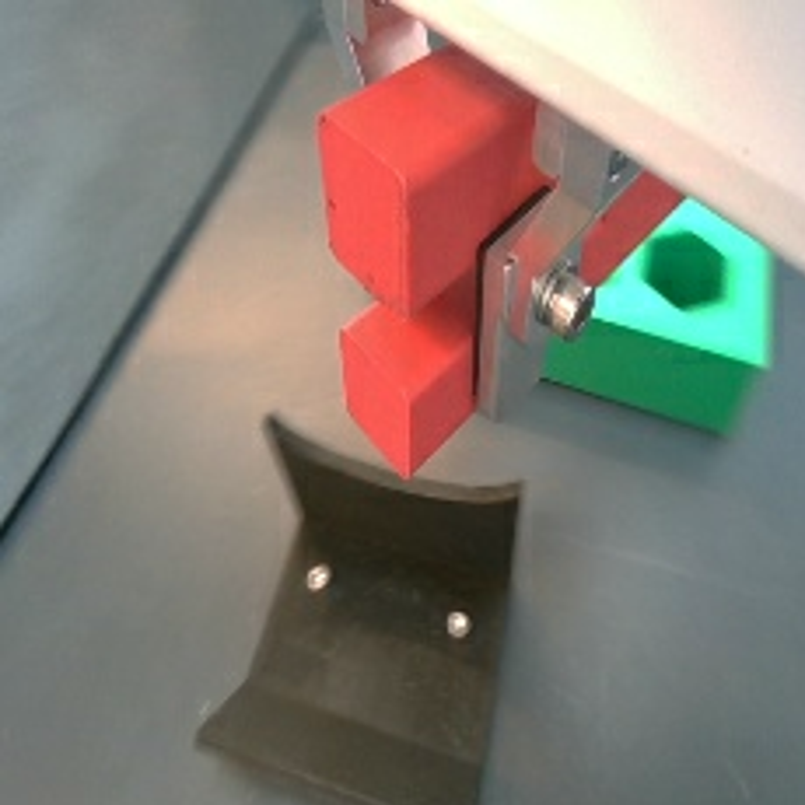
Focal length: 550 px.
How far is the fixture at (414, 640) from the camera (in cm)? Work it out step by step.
True size ≈ 11.7 cm
Edges: (272, 610), (497, 659)
Size in the image = √((497 - 272)² + (659 - 610)²) = 230 px
Distance = focal length · true size / size in the image = 550 · 11.7 / 230 = 28.0 cm
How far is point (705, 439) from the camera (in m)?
0.325
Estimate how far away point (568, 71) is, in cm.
7.7
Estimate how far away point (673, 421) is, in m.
0.332
